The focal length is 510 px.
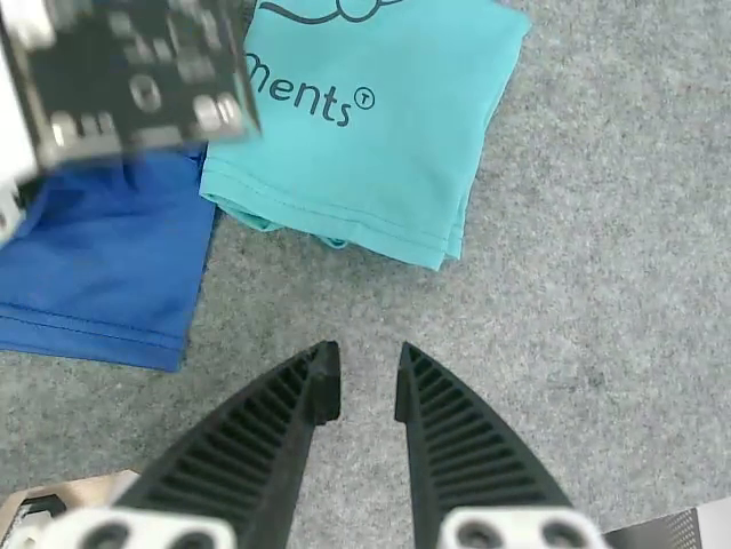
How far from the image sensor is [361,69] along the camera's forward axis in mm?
269

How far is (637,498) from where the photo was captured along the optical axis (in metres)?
0.346

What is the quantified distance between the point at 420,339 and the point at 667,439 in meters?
0.198

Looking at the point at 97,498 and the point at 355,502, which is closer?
the point at 97,498

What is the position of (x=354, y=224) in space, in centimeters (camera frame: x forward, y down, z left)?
(25.5, -2.5, 1.1)

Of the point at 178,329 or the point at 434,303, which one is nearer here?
the point at 178,329

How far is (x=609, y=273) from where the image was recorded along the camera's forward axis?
0.340 m

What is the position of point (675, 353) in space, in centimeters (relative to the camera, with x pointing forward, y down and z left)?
(35.8, 5.4, -20.6)

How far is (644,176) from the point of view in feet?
1.147

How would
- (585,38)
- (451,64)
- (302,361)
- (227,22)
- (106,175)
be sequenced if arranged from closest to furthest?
(227,22)
(302,361)
(106,175)
(451,64)
(585,38)

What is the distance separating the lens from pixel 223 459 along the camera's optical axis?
90 mm

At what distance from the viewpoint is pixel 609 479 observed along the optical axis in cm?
33.9

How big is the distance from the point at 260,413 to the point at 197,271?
0.555 ft

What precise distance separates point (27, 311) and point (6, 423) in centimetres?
5.2

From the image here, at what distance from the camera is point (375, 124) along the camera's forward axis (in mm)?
270

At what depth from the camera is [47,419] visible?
0.239 metres

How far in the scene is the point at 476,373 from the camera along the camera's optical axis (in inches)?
12.18

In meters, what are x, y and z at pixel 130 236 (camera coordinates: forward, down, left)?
(0.250, -0.019, 0.119)

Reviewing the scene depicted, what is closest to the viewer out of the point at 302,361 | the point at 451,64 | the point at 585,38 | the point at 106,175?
the point at 302,361

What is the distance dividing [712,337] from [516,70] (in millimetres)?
234

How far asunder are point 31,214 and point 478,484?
232mm

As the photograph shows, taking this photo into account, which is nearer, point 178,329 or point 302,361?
point 302,361

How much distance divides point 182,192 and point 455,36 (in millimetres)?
166
